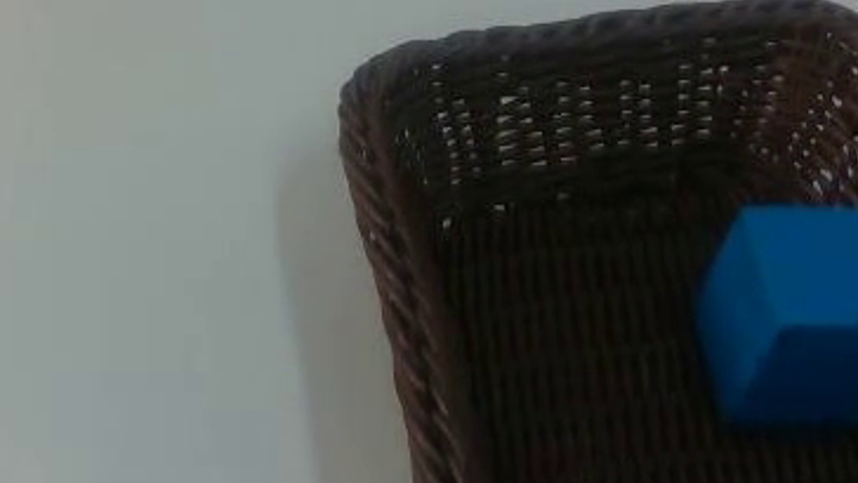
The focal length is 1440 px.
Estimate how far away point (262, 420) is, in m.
0.487
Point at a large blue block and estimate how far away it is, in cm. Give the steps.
Location: (812, 312)
Endpoints: (819, 206), (819, 427)
Size in the image = 427 - 206 = 221 px
Physical size ~ 6.9 cm
Distance = focal length * physical size / size in the image = 1440 * 6.9 / 221 = 45.0 cm
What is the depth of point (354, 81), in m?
0.502
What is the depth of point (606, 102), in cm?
52.4
